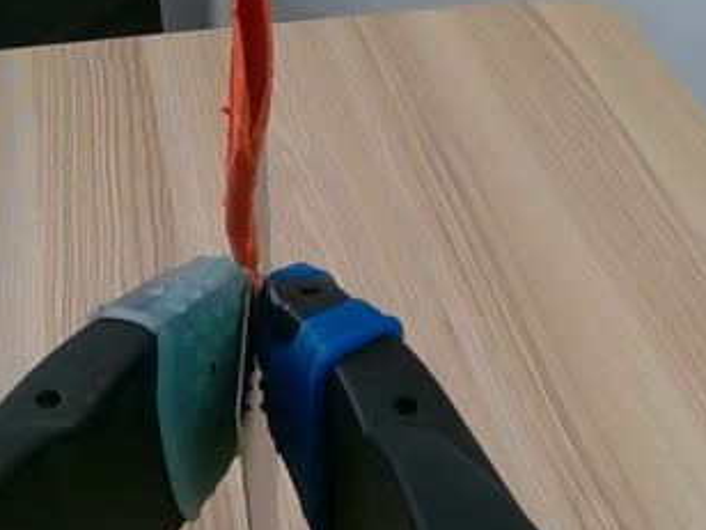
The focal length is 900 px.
What's the camera depth reading for the point at (191, 297)? (Unit: cm)

Depth: 10.7 cm.

What is the depth value of the point at (83, 386)? (Unit: cm)

Looks like 8.8 cm.

is the point at (344, 51) closer than 120 cm to the camera
(yes/no)

Yes

What distance is the point at (532, 501) from the camera at? (Unit: cm)

It's 44.0 cm away.

